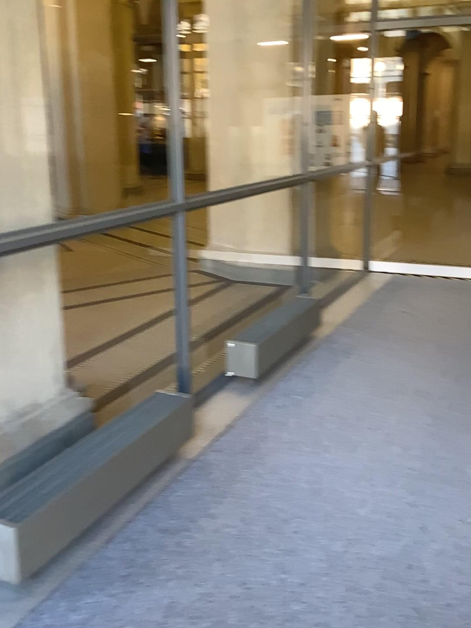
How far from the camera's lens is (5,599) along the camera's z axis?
7.95 ft

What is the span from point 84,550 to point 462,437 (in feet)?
6.12

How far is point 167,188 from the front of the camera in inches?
137

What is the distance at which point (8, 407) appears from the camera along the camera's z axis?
3.19 m

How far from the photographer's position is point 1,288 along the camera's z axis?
122 inches

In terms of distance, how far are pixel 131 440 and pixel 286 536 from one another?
0.75 meters

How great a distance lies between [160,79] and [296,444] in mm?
1906

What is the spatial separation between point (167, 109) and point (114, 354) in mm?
1886

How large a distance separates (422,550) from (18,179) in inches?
88.6

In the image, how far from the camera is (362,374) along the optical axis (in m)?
4.34

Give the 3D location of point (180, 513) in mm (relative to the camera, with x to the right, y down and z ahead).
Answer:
(-217, 792, 2874)

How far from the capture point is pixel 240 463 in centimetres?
326

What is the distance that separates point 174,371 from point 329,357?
1.37m

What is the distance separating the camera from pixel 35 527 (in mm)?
2446

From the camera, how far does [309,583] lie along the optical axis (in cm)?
244

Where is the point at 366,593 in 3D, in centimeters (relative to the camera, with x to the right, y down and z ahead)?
(43, 92, 238)

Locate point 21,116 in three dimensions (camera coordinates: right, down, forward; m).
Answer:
(-0.95, -0.88, 3.10)

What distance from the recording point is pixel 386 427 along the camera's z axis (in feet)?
11.8
